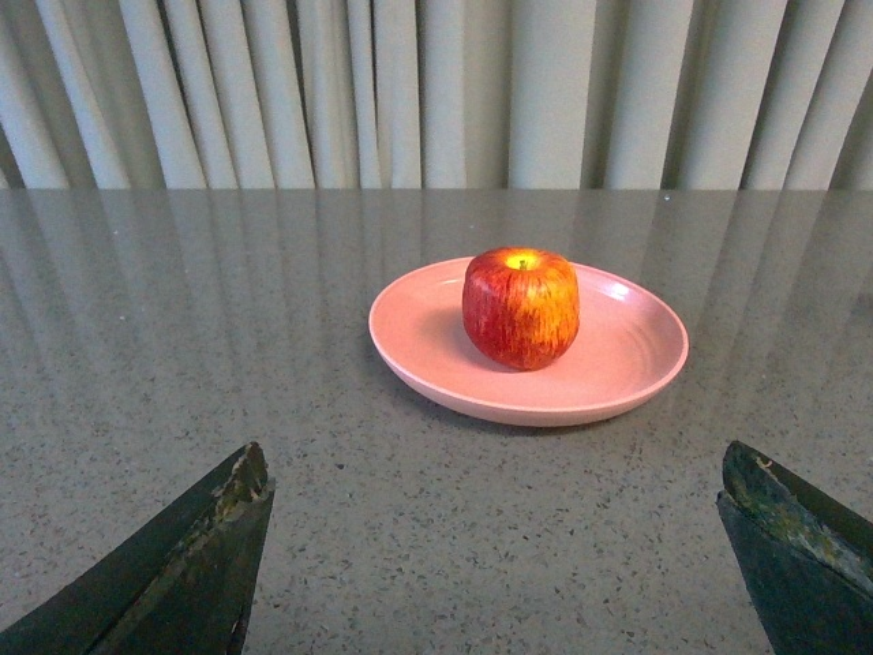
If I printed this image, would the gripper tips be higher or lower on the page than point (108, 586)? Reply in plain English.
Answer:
The gripper tips are higher in the image.
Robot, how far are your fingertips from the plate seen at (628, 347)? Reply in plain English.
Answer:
Approximately 27.9 cm.
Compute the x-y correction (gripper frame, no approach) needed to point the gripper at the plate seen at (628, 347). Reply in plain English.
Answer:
Move 11.7 cm right and 11.5 cm down.
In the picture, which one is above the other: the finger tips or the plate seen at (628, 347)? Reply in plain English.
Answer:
The plate seen at (628, 347) appears above the finger tips in the picture.
